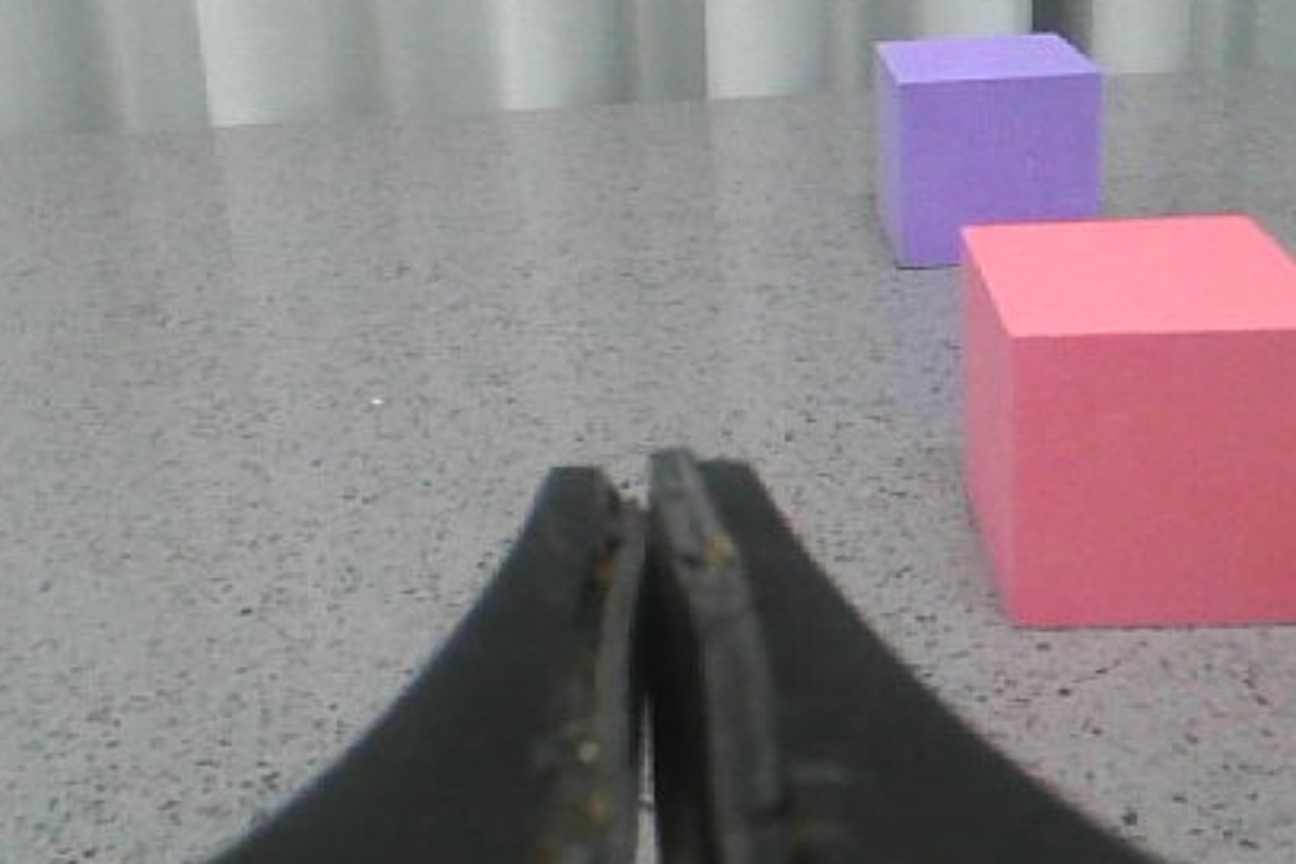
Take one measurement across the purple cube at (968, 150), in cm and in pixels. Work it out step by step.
True size ≈ 6.6 cm
Edges: (881, 150), (1100, 150)
Size in the image = 1100 − 881 = 219 px
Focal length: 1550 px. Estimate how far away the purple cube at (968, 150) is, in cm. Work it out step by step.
Distance = focal length × true size ÷ size in the image = 1550 × 6.6 ÷ 219 = 46.7 cm
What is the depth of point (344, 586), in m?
0.33
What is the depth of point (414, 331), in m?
0.46
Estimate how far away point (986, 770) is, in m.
0.08
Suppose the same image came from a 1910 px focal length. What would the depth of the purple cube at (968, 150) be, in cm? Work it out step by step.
Distance = focal length × true size ÷ size in the image = 1910 × 6.6 ÷ 219 = 57.6 cm
